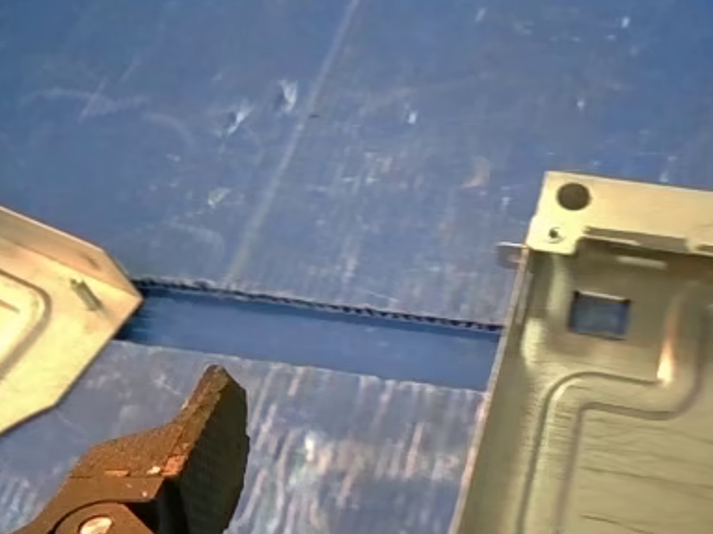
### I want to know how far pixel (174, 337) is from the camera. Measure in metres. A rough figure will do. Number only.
0.22

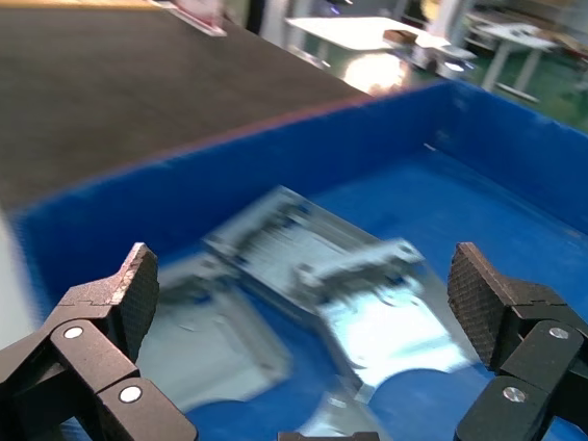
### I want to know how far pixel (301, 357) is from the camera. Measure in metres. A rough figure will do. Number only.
0.31

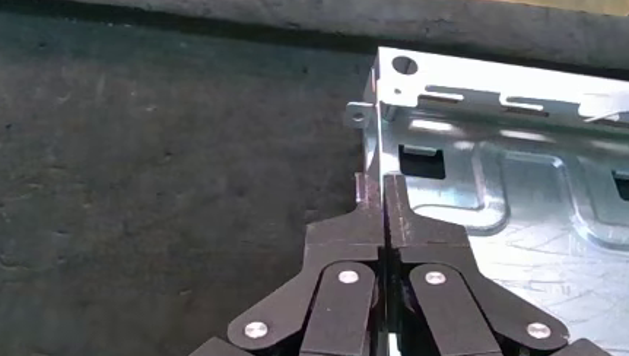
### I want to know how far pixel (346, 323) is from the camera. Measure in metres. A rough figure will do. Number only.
0.10

